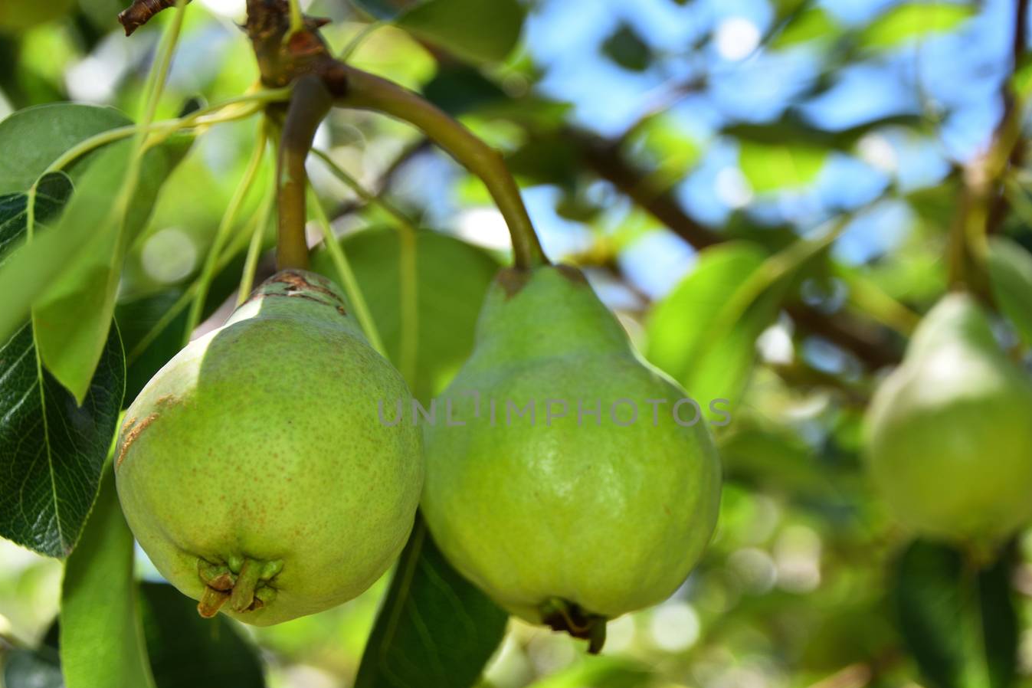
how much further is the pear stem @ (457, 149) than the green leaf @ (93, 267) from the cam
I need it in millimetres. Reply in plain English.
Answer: Close to 54 mm.
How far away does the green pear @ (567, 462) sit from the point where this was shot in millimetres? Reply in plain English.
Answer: That's 334 mm.
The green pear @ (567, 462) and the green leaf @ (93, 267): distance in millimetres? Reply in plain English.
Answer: About 101 mm, straight-line.
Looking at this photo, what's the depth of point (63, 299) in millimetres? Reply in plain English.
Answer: Maybe 315 mm.
